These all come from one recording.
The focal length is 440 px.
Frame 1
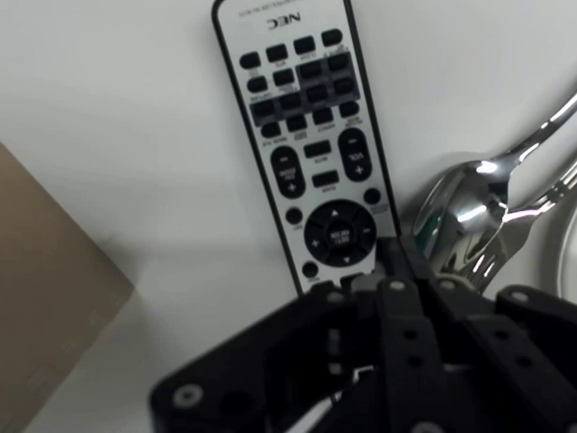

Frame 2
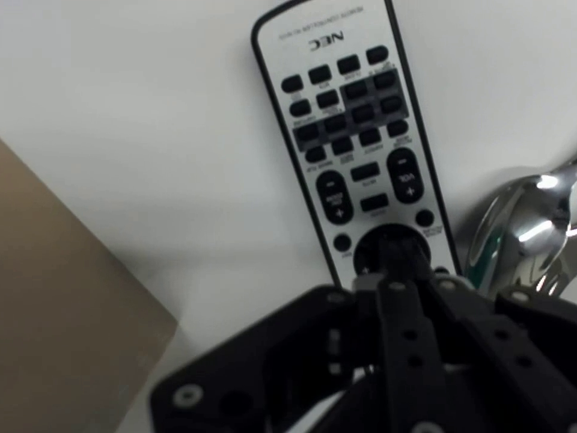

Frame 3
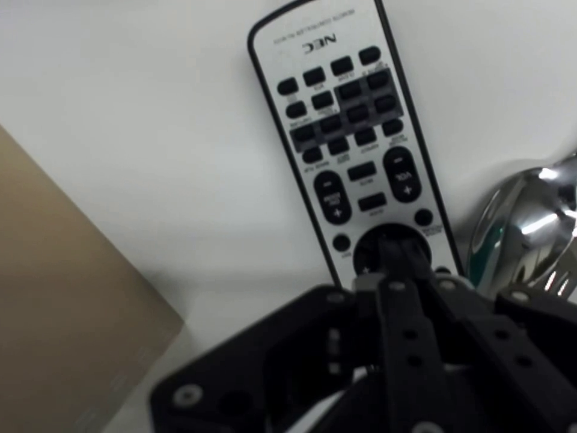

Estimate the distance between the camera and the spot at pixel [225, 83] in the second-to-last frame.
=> 18.0 centimeters
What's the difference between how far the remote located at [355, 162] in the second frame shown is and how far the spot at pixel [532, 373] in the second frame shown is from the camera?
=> 8.4 centimeters
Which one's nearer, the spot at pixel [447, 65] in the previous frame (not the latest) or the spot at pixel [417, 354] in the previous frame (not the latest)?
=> the spot at pixel [417, 354] in the previous frame (not the latest)
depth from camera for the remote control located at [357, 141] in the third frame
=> 16.4 centimeters
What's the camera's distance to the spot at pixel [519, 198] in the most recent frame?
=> 16.9 centimeters
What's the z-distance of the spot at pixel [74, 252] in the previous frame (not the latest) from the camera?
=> 18.5 centimeters
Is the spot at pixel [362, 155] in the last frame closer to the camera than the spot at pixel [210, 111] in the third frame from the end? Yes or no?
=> yes
